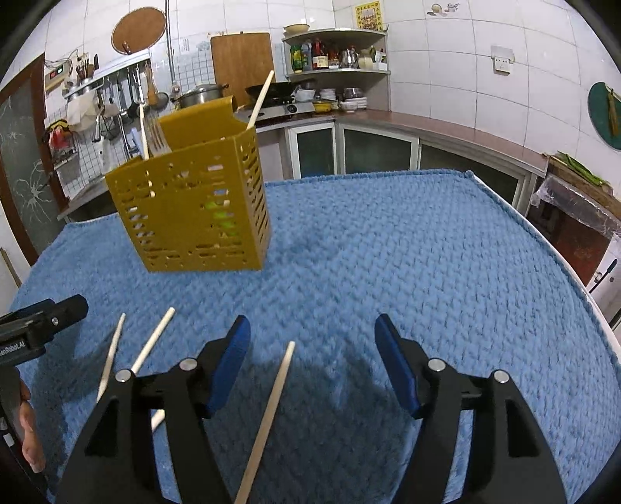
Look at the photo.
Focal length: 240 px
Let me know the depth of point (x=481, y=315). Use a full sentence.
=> Point (x=481, y=315) is at a depth of 16.4 cm.
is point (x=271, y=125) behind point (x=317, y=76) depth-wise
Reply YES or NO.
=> NO
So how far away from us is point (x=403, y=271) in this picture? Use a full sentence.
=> Point (x=403, y=271) appears at a camera distance of 21.6 cm.
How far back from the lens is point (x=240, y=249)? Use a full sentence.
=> Seen from the camera, point (x=240, y=249) lies at a depth of 21.6 cm.
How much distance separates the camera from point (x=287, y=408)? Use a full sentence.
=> Relative to the camera, point (x=287, y=408) sits at a depth of 12.8 cm.
